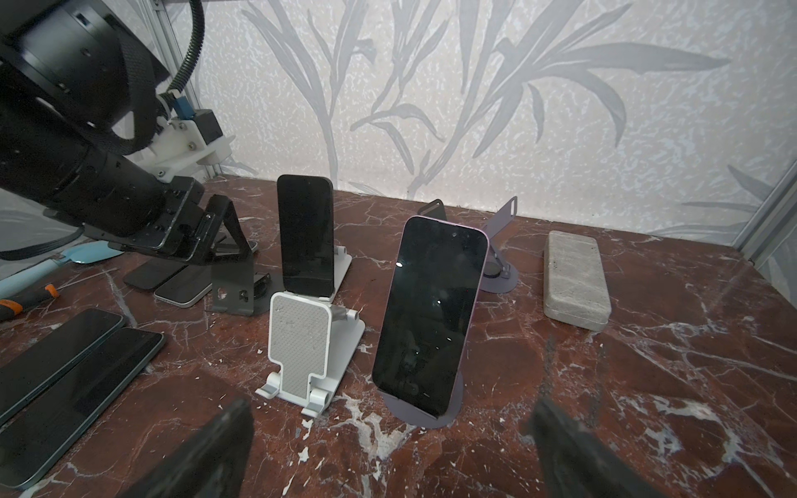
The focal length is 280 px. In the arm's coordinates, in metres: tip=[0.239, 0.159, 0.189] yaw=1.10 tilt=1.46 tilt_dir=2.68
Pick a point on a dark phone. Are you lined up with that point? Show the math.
Dark phone: pixel (431, 315)
Going straight down, the gripper lands: below the image
Gap right in the image ≈ 0.028 m
Gap up in the image ≈ 0.112 m
Image right, in the arm's axes = (cos(yaw), sin(yaw)) = (cos(1.10), sin(1.10)) = (0.454, 0.891)
Image up, in the arm's axes = (-sin(yaw), cos(yaw)) = (-0.891, 0.454)
Move = gap right · image right + gap up · image up = 0.028 · (0.454, 0.891) + 0.112 · (-0.891, 0.454) = (-0.087, 0.076) m
New position = tip + move = (0.239, 0.159) + (-0.087, 0.076) = (0.152, 0.235) m
Distance to move = √((-0.087)² + 0.076²) = 0.116 m
Lined up (within 0.02 m)? 0.116 ≥ 0.02, so no
